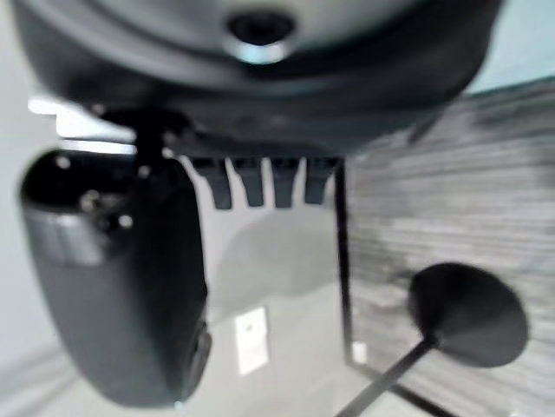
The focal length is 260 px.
Is the point at 175,397 nearer to the point the photo was taken from than the point at 382,344? Yes or no?
Answer:
Yes.
What is the distance between the camera and the point at 248,268? Measure in m. A rough figure will do. Digits only.
Answer:
0.62
How much is the distance from the point at 342,250 to the point at 175,397? Measure in m. A rough figure will do. Digits only.
Answer:
0.73
Depth to the point at 252,298, please. Measure in m. A rough figure will do. Digits only.
Answer:
0.64
Tell me the distance from the viewpoint to the point at 342,250. Measure in m. A rough figure will do. Digits only.
Answer:
0.78
Please tell me whether the point at 355,301 or the point at 238,319 is farther from the camera.
Answer:
point at 355,301
How far is the point at 238,319 to the point at 355,301? Measure in m. A rough figure will do. Digits only.
Answer:
0.39
Calculate the distance from the point at 252,298 to the point at 382,344. Measure in m. A rough figure will do. Digits only.
Answer:
0.54
